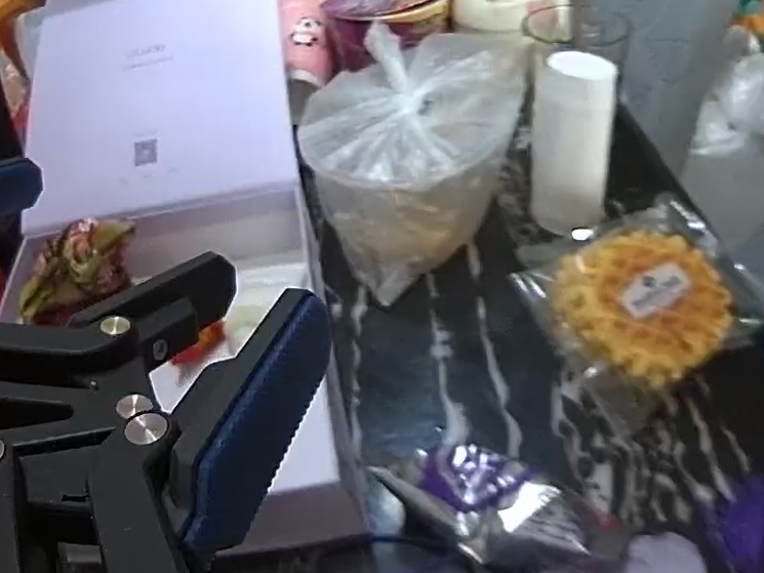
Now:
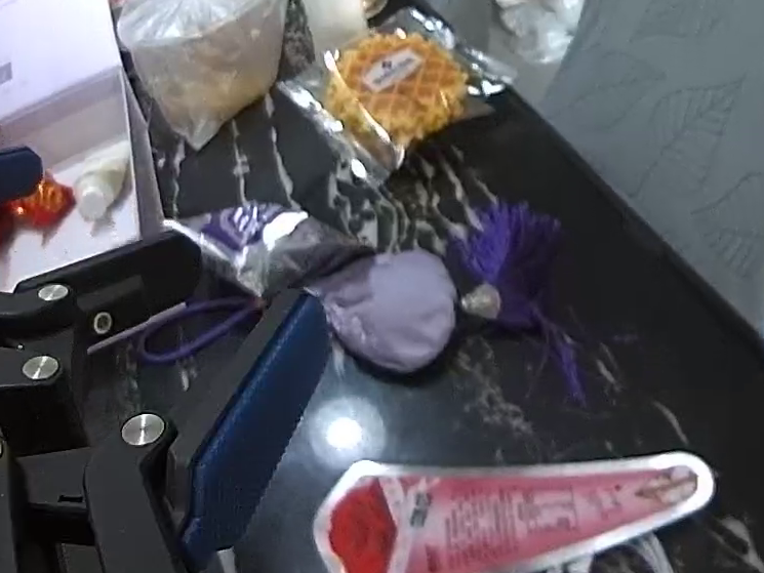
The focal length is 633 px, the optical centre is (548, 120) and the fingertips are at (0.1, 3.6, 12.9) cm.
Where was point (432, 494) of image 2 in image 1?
out of view
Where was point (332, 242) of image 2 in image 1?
[588, 536]
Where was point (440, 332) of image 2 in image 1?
out of view
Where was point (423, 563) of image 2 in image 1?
out of view
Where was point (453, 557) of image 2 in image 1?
out of view
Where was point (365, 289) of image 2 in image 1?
out of view
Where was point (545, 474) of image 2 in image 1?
out of view
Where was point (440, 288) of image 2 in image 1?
out of view
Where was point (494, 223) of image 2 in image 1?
[746, 496]
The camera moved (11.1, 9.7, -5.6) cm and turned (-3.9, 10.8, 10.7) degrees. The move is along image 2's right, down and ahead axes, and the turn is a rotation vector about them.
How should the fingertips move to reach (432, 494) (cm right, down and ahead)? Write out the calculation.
Match in image 1: out of view, so can't triangulate
Depth by eye: about 22.5 cm
Right of the camera: about -4.8 cm
Down from the camera: about 15.4 cm
From the fingertips = (right, down, depth) - fingertips = (-4.8, 15.4, 22.5) - (0.1, 3.6, 12.9) = (-4.9, 11.8, 9.6) cm
Between the fingers? no
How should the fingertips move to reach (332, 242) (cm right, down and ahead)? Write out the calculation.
Match in image 1: (588, 536)
Lens distortion: too large to triangulate
Depth by eye: about 28.9 cm
Right of the camera: about -10.4 cm
Down from the camera: about 5.9 cm
From the fingertips = (right, down, depth) - fingertips = (-10.4, 5.9, 28.9) - (0.1, 3.6, 12.9) = (-10.5, 2.3, 16.0) cm
Between the fingers? no
